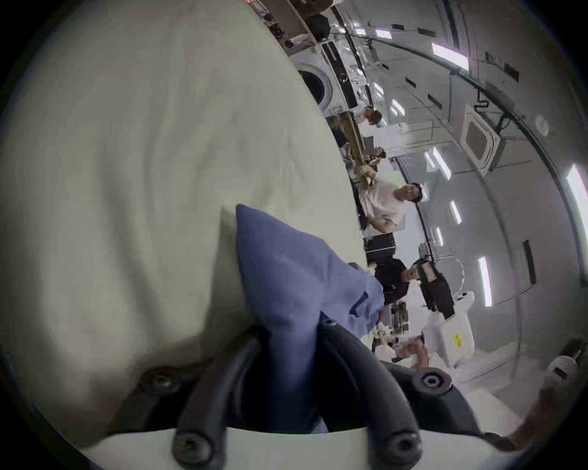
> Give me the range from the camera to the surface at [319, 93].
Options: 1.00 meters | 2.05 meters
1.00 meters
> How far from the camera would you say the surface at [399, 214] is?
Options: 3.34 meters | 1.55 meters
1.55 meters
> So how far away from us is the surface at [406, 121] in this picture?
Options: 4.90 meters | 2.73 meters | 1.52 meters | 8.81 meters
4.90 meters
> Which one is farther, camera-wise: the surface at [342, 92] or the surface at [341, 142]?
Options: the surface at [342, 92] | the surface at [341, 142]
the surface at [341, 142]
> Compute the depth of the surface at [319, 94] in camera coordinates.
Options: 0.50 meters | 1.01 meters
1.01 meters
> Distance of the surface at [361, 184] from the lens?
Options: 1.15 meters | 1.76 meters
1.76 meters
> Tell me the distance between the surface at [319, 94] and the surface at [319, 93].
0.01 meters
